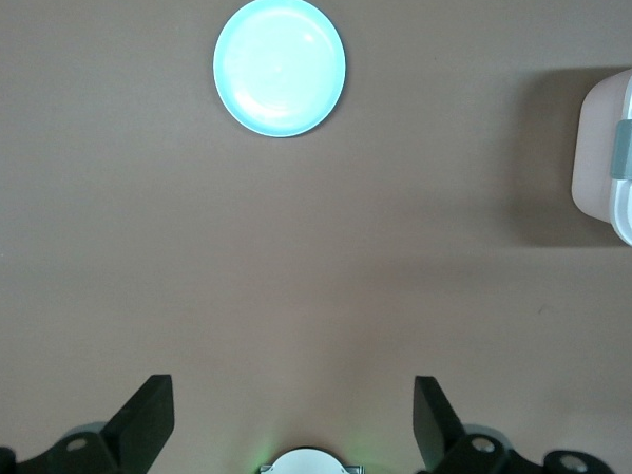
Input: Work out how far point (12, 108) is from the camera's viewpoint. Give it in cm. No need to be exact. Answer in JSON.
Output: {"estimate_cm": 62}
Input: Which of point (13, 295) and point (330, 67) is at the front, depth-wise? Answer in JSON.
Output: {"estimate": "point (330, 67)"}
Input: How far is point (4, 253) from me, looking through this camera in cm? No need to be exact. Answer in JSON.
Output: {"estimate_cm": 67}
